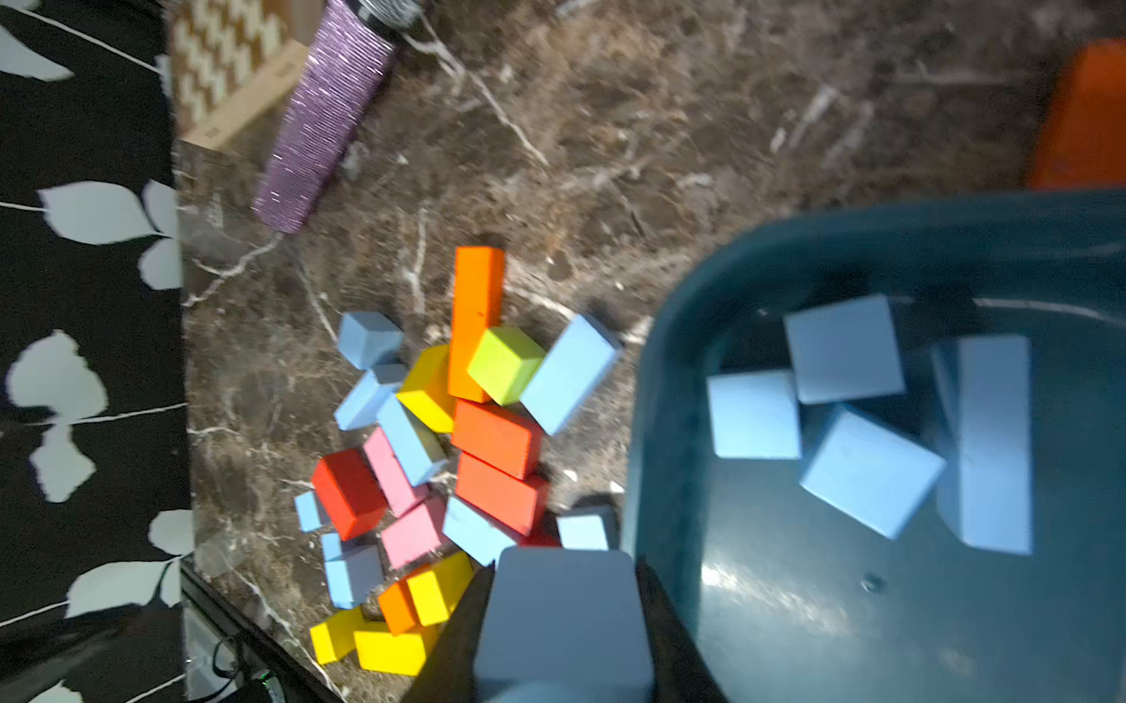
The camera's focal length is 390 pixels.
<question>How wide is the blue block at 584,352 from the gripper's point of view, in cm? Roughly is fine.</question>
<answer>3cm</answer>
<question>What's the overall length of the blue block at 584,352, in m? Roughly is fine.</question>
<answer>0.06m</answer>
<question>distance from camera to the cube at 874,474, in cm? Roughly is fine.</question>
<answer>13cm</answer>
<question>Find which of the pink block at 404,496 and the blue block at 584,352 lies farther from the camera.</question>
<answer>the pink block</answer>
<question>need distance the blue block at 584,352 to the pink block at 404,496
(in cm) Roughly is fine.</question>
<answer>18cm</answer>
